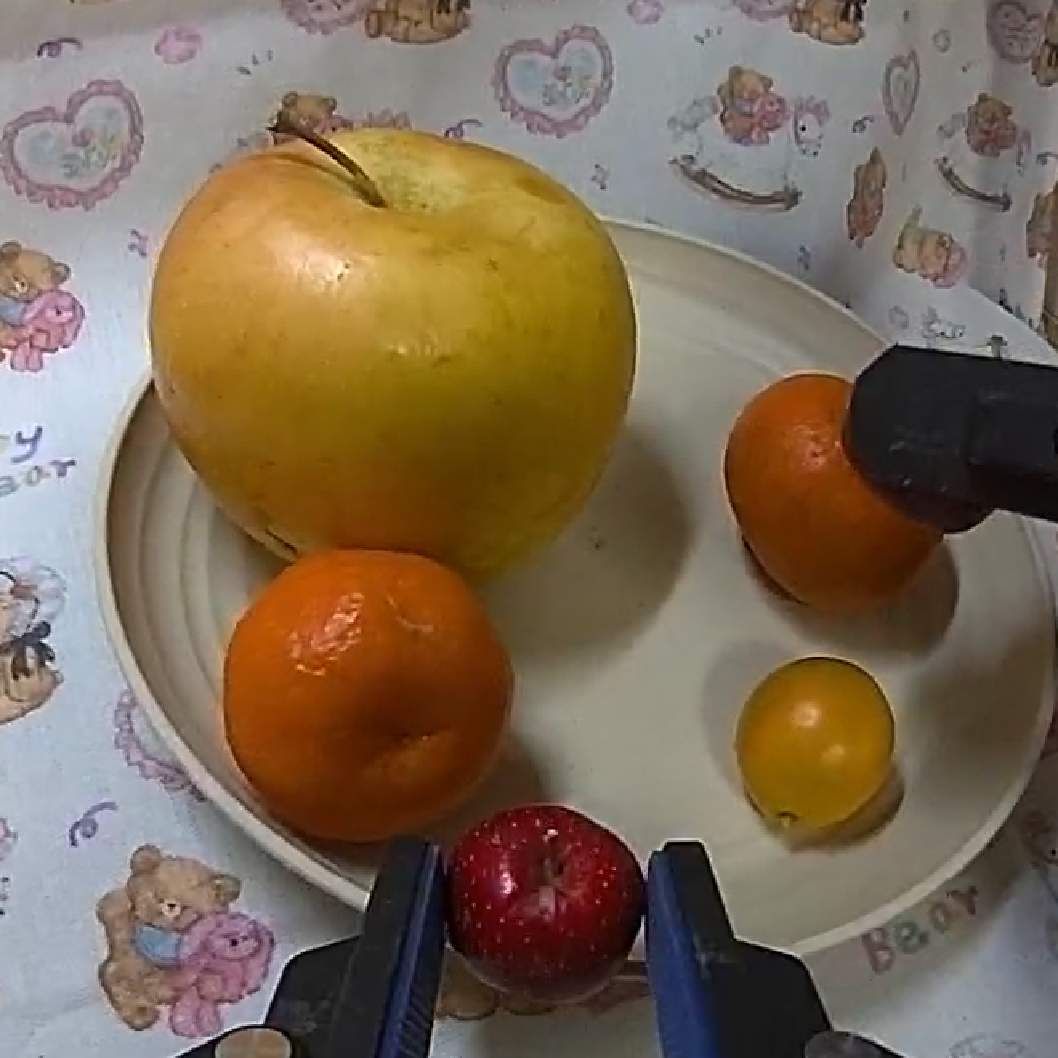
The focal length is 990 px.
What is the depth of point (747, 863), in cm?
16.8
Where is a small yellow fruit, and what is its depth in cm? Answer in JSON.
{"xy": [811, 739], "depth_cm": 16.0}
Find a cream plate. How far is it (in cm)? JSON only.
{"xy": [994, 808], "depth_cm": 15.3}
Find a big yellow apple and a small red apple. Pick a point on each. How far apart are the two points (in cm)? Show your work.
Big yellow apple: pixel (390, 343), depth ≈ 13.9 cm
Small red apple: pixel (542, 900), depth ≈ 11.2 cm
Gap across the image ≈ 7.6 cm
Depth gap = 13.9 - 11.2 = 2.7 cm
Straight-line distance = √(gap across the image² + depth gap²) = √(7.6² + 2.7²) = 8.1 cm
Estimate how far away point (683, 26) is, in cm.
24.6
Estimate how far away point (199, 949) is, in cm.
14.9
